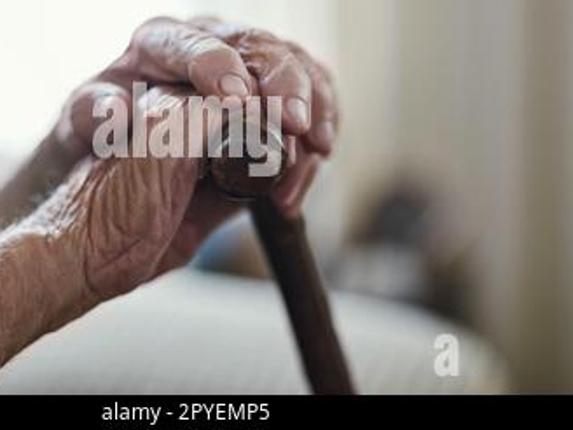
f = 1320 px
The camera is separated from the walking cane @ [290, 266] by 97.8 cm.
